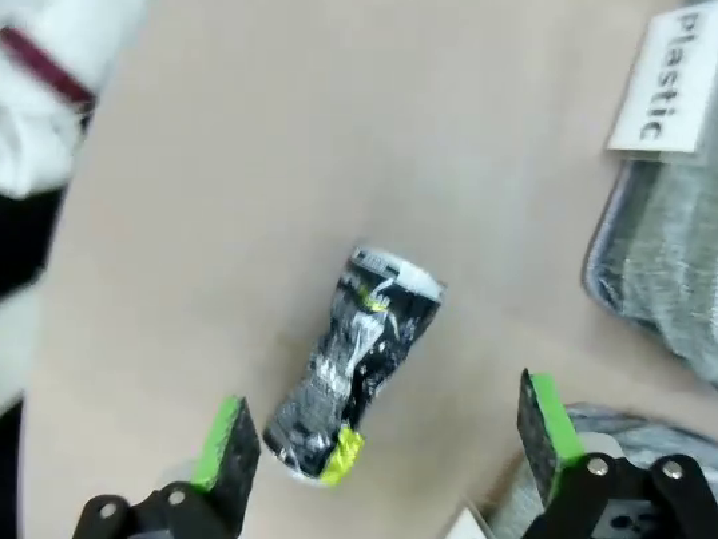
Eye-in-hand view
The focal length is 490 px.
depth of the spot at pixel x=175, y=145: 29.2 cm
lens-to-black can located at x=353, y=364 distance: 24.9 cm
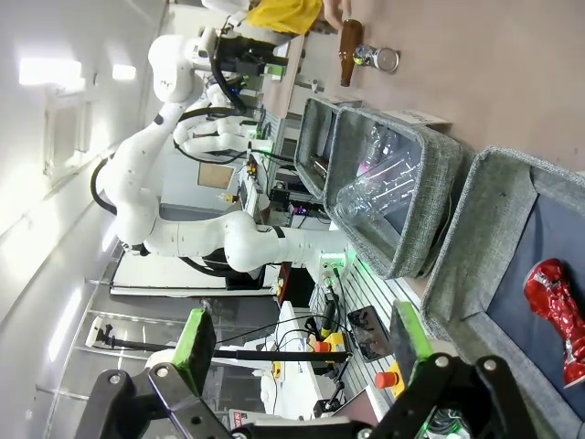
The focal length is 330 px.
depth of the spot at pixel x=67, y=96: 228.5 cm
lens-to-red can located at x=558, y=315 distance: 22.6 cm
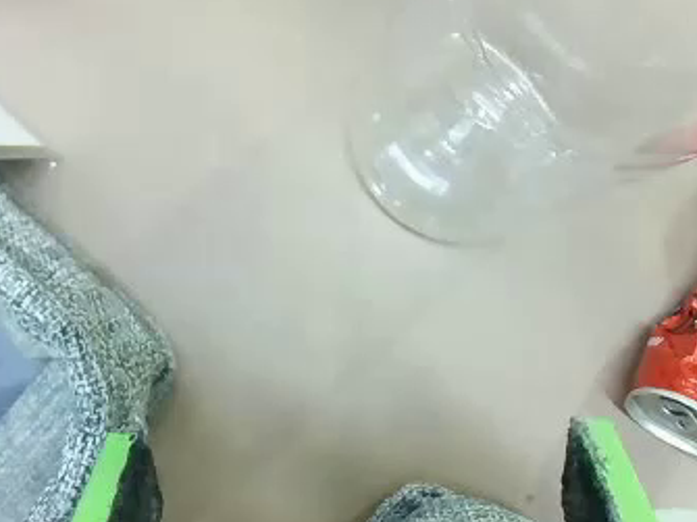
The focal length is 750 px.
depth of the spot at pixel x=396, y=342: 26.0 cm
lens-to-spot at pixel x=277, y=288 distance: 25.6 cm
